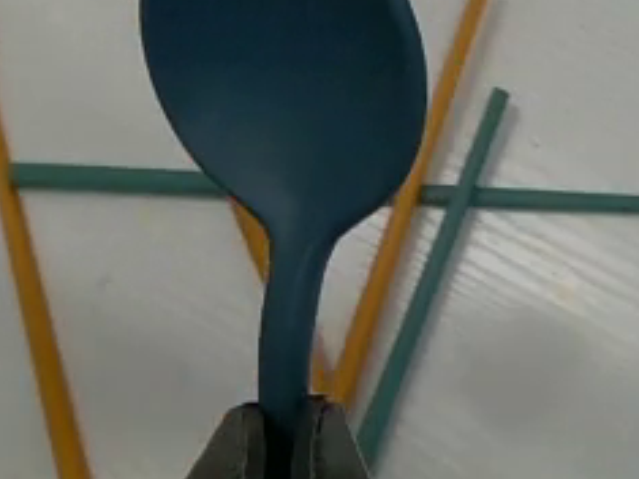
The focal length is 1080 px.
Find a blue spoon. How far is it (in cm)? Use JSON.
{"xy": [284, 53], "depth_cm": 13.4}
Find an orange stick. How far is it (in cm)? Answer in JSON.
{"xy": [36, 311], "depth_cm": 30.1}
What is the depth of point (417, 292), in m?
0.270
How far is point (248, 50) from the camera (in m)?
0.135
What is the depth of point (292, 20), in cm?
13.2
